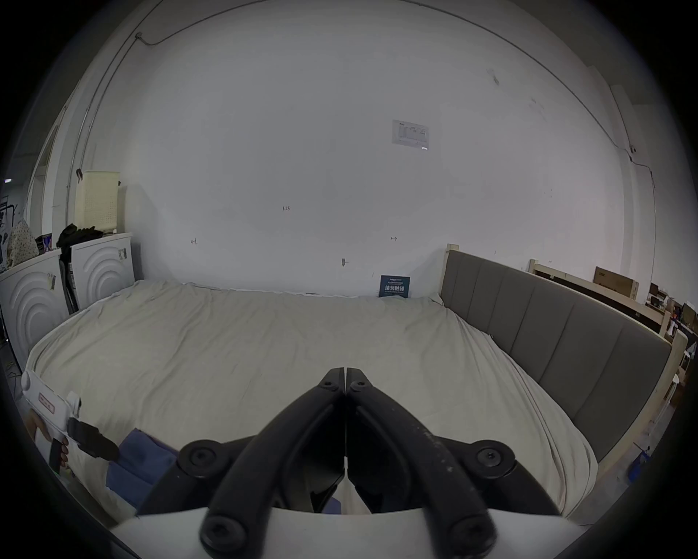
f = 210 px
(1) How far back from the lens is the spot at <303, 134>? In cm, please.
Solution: 96.2 cm
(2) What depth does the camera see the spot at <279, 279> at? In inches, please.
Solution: 46.0 in
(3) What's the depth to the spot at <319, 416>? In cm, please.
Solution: 6.6 cm
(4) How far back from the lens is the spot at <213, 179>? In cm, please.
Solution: 99.1 cm
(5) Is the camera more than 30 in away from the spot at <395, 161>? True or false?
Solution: true
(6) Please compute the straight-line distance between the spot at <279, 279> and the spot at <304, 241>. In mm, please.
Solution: 268 mm
